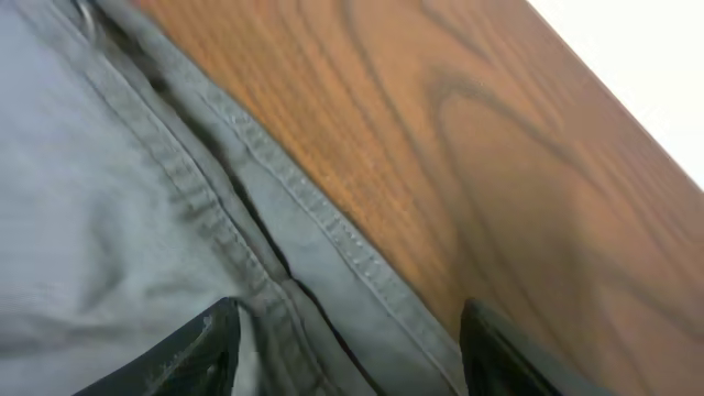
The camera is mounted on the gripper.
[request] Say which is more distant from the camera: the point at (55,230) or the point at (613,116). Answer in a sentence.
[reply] Of the pair the point at (55,230) and the point at (613,116), the one farther out is the point at (613,116).
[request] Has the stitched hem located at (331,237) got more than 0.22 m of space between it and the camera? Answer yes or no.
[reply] No
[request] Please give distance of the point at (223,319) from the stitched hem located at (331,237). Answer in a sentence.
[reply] The estimated distance from the stitched hem located at (331,237) to the point at (223,319) is 0.065 m.
